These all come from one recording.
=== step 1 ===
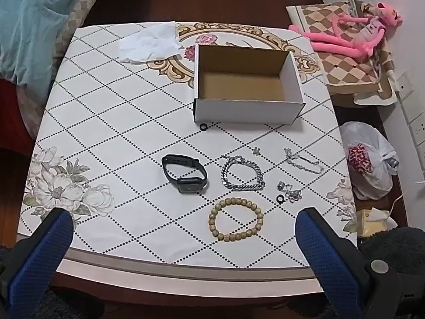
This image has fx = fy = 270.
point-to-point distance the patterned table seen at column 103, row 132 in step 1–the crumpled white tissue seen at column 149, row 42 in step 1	221 mm
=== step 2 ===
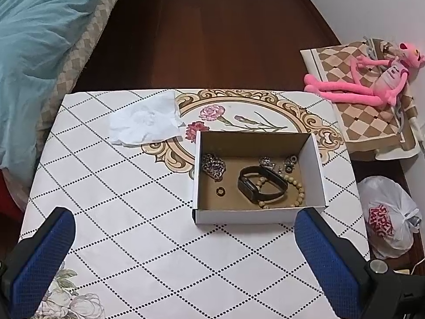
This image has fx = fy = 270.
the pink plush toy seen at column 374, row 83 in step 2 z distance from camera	794 mm
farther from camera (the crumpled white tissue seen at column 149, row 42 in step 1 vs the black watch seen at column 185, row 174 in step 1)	the crumpled white tissue
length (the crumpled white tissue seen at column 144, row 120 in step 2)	135 mm
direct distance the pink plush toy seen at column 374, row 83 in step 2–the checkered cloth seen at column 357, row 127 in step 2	224 mm
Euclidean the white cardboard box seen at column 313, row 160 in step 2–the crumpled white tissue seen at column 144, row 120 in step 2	295 mm
